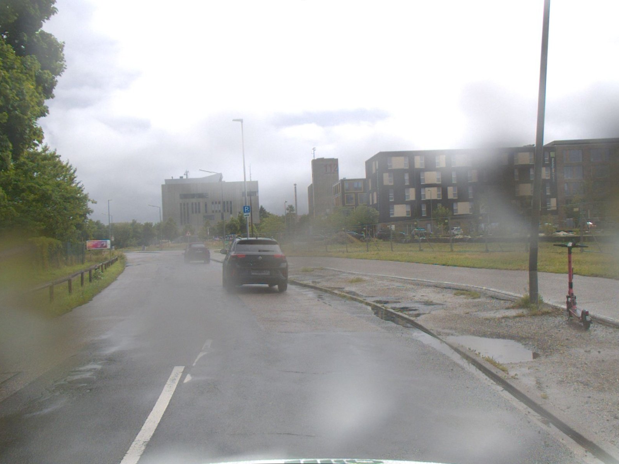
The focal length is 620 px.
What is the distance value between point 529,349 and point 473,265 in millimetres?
13814

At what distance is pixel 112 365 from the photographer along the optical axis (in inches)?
300

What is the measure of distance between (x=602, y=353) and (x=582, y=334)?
1.03 m

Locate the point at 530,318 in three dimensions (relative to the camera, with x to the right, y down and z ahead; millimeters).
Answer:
(3779, 1406, 10722)

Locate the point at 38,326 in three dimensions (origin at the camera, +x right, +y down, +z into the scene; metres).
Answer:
(-5.34, 1.78, 12.26)

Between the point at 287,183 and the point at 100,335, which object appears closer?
the point at 100,335

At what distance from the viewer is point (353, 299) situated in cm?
1606

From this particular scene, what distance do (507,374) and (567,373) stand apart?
0.62 meters

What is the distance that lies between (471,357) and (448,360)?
33 cm

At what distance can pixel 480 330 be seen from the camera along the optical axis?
32.4 feet

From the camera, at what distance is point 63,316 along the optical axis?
46.7 feet

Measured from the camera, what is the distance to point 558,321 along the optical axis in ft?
33.2

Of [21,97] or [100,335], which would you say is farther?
[21,97]

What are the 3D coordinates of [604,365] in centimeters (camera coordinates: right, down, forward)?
(329, 142, 702)

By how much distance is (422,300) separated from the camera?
14546 mm

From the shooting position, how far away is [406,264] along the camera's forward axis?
25935mm

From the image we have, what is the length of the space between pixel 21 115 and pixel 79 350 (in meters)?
8.04

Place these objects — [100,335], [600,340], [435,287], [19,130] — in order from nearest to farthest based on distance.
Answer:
[600,340] < [100,335] < [19,130] < [435,287]

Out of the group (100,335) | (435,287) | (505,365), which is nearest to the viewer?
(505,365)

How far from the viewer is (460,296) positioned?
14.8 m

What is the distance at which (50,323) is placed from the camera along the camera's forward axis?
13044 millimetres

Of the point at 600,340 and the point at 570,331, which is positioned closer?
the point at 600,340

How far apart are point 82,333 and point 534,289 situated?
958 centimetres
